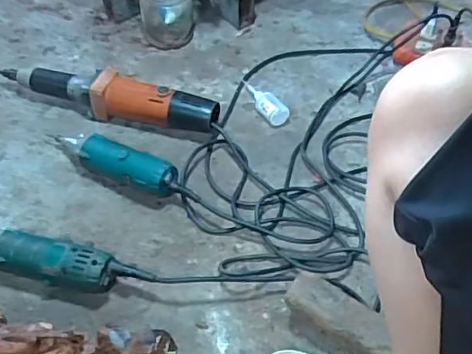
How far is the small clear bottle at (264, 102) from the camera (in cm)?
92.9
